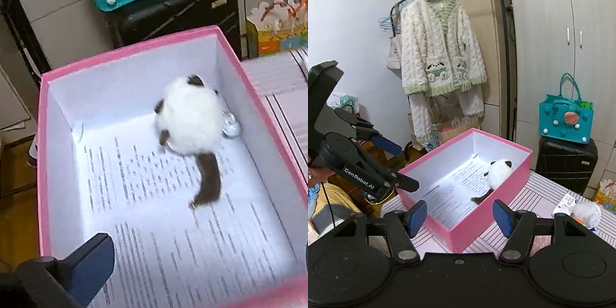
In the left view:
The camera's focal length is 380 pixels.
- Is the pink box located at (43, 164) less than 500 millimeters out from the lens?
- yes
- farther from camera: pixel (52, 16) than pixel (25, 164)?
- no
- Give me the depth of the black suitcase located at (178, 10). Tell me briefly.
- Its depth is about 909 millimeters.
